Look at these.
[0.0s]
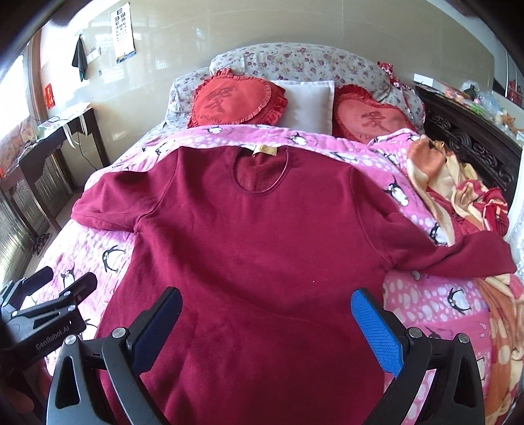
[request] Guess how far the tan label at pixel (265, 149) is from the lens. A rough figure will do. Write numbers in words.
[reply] thirteen inches
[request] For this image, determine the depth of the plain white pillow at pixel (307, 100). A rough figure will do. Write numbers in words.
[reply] twenty-six inches
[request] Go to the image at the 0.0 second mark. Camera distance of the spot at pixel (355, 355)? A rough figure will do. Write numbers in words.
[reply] six inches
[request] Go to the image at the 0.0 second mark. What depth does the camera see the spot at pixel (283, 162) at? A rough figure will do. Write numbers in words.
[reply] twelve inches
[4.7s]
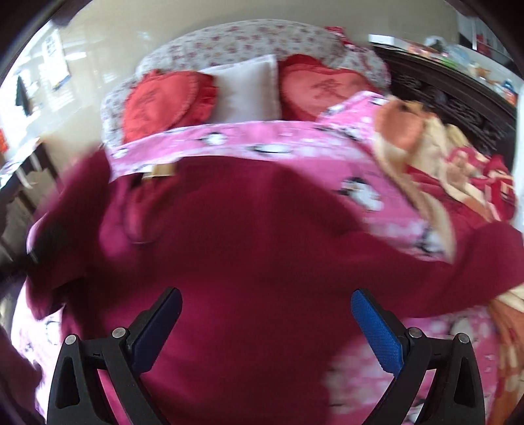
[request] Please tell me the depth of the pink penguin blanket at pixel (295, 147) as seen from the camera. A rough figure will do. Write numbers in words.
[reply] nine inches
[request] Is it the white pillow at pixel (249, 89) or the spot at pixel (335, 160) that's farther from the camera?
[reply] the white pillow at pixel (249, 89)
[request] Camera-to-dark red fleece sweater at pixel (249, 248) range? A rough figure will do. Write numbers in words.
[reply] seven inches
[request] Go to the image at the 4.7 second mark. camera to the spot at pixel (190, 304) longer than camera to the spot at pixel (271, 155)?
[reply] no
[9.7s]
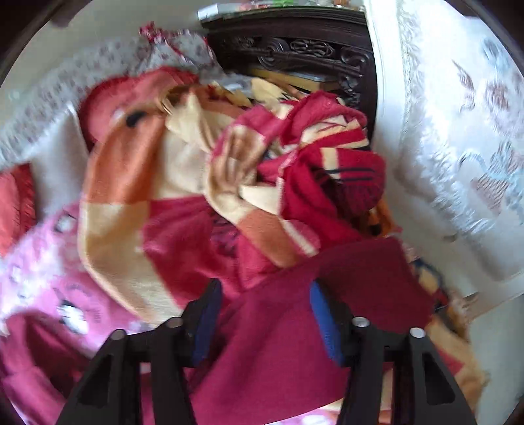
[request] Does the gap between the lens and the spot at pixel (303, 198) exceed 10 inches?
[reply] no
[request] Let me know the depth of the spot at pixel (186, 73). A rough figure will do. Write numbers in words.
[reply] nineteen inches
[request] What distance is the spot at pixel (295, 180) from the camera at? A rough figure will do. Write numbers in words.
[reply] six inches
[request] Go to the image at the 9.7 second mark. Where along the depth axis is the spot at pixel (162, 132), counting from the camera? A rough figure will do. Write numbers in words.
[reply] eight inches
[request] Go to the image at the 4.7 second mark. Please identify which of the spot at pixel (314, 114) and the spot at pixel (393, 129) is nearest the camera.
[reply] the spot at pixel (393, 129)
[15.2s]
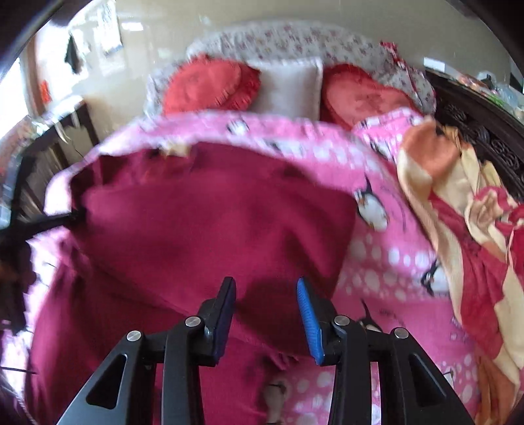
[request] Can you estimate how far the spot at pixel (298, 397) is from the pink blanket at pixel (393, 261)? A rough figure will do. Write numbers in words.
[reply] six inches
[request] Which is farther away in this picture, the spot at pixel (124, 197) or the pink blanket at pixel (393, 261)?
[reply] the spot at pixel (124, 197)
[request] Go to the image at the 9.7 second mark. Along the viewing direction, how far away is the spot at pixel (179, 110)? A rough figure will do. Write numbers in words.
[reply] eight inches
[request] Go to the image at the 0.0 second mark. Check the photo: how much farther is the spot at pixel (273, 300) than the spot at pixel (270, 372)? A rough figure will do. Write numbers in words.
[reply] two inches
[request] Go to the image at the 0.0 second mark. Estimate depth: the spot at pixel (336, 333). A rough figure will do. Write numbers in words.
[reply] seven inches
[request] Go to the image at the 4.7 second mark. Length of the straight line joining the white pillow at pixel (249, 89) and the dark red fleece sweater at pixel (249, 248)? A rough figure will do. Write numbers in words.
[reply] twenty-four inches
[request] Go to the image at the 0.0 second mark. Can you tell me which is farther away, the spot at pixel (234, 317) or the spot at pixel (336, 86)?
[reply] the spot at pixel (336, 86)
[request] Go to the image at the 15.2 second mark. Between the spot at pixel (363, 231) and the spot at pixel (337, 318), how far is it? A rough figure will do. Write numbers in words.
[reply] five inches
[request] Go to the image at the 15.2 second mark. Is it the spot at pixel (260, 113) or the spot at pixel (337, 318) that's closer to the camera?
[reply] the spot at pixel (337, 318)
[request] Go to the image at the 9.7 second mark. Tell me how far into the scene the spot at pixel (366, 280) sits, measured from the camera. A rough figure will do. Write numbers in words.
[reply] five inches
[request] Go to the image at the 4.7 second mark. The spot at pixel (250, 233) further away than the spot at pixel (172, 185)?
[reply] no
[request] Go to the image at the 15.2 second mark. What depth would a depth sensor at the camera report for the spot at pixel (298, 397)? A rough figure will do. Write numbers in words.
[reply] four inches
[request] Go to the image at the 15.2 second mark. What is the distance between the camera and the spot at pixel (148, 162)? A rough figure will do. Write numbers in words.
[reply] nine inches
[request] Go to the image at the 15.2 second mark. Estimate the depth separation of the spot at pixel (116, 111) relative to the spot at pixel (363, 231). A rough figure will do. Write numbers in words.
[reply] thirty-three inches
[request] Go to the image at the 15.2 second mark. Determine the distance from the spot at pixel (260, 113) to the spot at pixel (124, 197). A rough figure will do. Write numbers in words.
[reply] twenty inches
